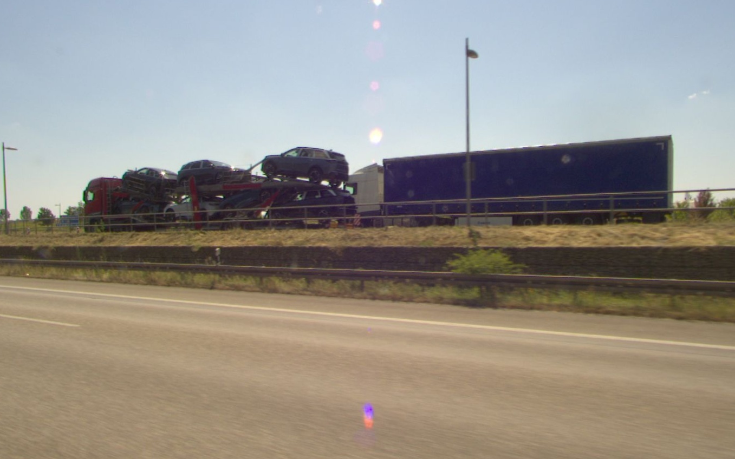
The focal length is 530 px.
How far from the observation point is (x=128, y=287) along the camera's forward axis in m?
18.4

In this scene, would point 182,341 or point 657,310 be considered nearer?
point 182,341

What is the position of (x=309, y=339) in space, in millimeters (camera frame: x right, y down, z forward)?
(-947, 1720, 8634)

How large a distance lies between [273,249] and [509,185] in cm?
1165

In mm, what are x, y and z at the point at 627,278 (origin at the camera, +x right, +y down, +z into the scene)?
(6977, 1264, 14267)

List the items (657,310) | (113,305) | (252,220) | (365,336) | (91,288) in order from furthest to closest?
(252,220) → (91,288) → (113,305) → (657,310) → (365,336)

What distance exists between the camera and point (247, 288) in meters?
17.1

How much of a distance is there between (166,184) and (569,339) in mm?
27871

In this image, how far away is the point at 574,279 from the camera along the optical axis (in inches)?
482

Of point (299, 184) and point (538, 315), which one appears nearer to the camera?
point (538, 315)

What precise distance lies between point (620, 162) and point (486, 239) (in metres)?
9.55

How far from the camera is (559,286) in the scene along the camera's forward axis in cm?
1243

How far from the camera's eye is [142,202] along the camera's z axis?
31.9 m

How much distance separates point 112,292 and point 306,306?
7.64m

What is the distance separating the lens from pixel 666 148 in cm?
2199

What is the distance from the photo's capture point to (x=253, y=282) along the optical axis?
57.5 ft

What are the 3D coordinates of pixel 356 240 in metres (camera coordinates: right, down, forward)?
(-0.40, 0.39, 19.88)

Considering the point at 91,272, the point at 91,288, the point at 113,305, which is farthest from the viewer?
the point at 91,272

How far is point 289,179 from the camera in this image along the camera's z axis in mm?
26199

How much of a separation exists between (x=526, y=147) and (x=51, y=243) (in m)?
26.4

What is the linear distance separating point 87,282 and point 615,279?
18871 millimetres

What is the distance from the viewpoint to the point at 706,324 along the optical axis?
33.8ft

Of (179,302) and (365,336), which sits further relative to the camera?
(179,302)
